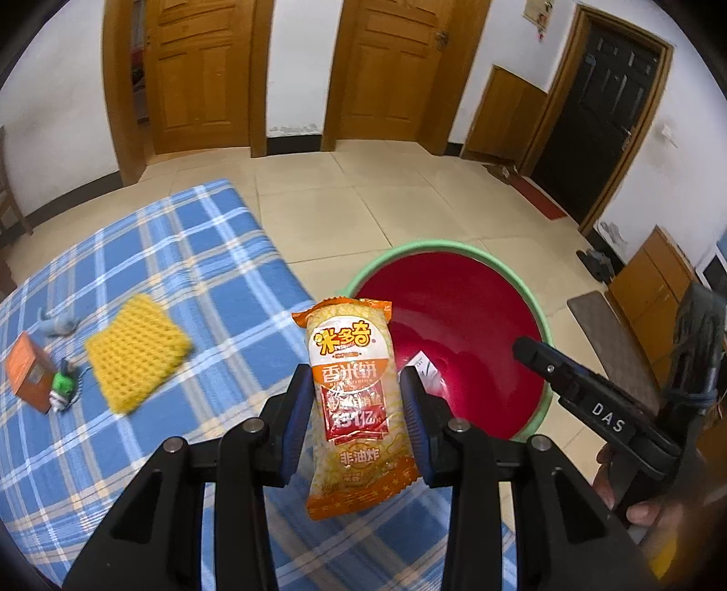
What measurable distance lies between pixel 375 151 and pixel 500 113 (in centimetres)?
115.6

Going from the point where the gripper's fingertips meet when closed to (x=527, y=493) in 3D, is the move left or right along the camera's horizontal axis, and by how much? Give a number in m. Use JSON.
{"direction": "right", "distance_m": 0.045}

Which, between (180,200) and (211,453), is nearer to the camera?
(211,453)

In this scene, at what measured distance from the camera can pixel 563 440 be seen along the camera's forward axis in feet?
2.274

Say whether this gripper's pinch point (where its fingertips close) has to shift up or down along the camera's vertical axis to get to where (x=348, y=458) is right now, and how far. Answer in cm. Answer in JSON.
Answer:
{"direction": "down", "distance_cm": 2.6}

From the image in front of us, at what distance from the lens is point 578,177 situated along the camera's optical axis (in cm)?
169.1

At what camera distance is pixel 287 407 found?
86 mm

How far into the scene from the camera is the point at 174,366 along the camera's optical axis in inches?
6.43

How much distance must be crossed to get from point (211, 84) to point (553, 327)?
90.96 inches

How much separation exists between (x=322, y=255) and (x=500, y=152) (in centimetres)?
209.5

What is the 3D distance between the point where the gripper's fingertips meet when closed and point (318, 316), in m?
0.033

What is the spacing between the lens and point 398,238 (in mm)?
1190

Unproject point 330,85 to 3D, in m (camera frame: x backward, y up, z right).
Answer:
(-1.282, 1.262, -0.174)

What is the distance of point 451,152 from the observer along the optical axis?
1966mm

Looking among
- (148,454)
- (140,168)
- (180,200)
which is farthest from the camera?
(140,168)

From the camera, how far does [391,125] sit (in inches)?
72.77

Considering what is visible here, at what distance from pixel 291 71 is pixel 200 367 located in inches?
64.84

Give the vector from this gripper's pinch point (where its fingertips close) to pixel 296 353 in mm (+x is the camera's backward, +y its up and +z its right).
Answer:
(-63, -2, -45)

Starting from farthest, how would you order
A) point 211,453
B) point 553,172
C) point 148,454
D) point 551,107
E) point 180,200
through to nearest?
point 553,172
point 551,107
point 180,200
point 148,454
point 211,453

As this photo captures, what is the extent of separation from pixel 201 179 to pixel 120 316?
1.498 metres

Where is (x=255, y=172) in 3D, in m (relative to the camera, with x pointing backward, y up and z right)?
(-1.375, 0.716, -0.589)

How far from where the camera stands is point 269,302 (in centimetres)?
21.6

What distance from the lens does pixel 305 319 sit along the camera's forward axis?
0.141 m

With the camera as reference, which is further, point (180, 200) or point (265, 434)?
point (180, 200)

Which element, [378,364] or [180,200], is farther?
[180,200]

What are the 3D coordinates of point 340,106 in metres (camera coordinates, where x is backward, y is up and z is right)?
(-1.421, 1.198, -0.124)

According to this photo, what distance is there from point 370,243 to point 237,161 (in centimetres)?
105.7
